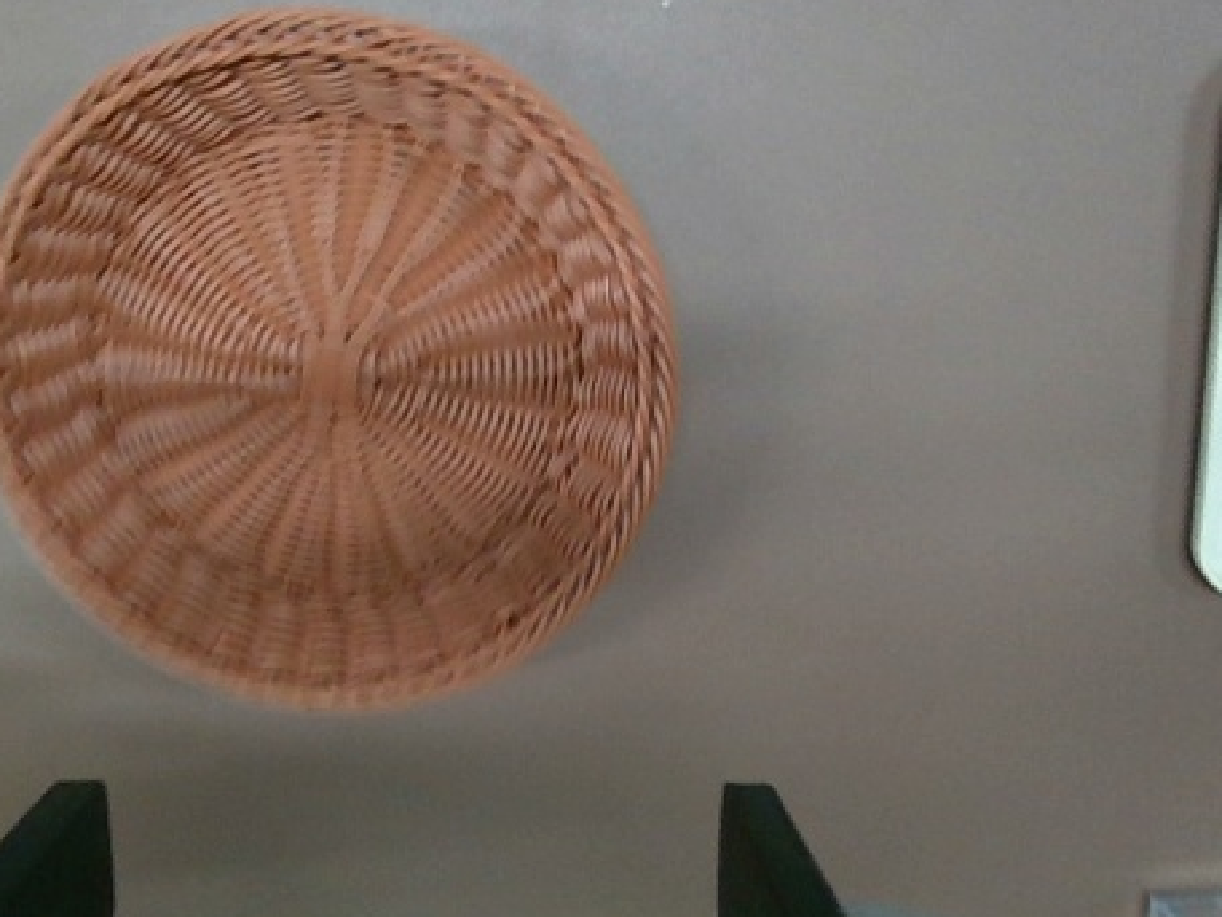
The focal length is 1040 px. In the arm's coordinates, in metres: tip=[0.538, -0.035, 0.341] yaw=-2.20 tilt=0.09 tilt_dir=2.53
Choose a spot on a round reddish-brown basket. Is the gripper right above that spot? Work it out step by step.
Round reddish-brown basket: pixel (322, 357)
Going straight down, the gripper lands at: (467, 403)
Gap right in the image: about -0.064 m
Gap up in the image: about 0.022 m
Image right, in the arm's axes = (cos(yaw), sin(yaw)) = (cos(-2.20), sin(-2.20)) = (-0.589, -0.808)
Image up, in the arm's axes = (-sin(yaw), cos(yaw)) = (0.808, -0.589)
Move = gap right * image right + gap up * image up = -0.064 * (-0.589, -0.808) + 0.022 * (0.808, -0.589) = (0.055, 0.039) m
New position = tip + move = (0.538, -0.035) + (0.055, 0.039) = (0.593, 0.004) m
Length of the move = sqrt(0.055^2 + 0.039^2) = 0.067 m
Lined up (within 0.02 m)? 0.067 >= 0.02, so no
